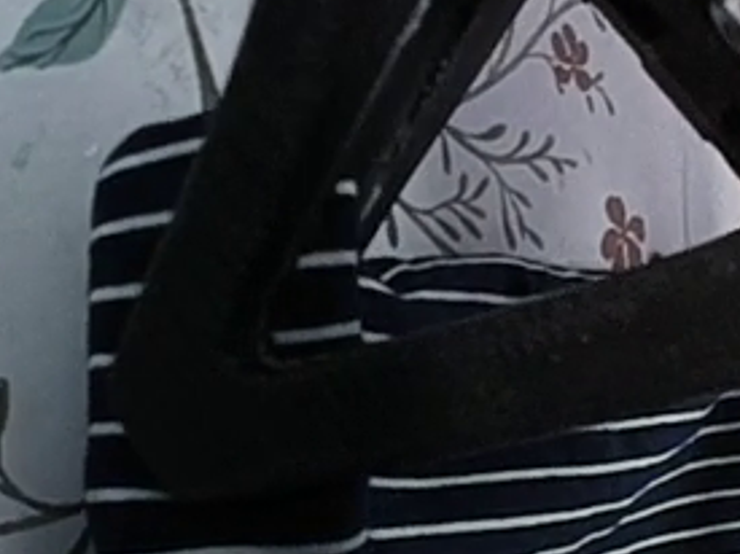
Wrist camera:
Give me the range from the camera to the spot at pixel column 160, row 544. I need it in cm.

about 8.2 cm

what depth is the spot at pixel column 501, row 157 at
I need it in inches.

about 5.8 in

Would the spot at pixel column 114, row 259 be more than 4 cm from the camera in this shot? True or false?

true

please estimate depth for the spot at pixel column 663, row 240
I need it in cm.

about 18.3 cm

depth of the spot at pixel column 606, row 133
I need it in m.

about 0.170 m

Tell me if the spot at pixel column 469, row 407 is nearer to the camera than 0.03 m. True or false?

false

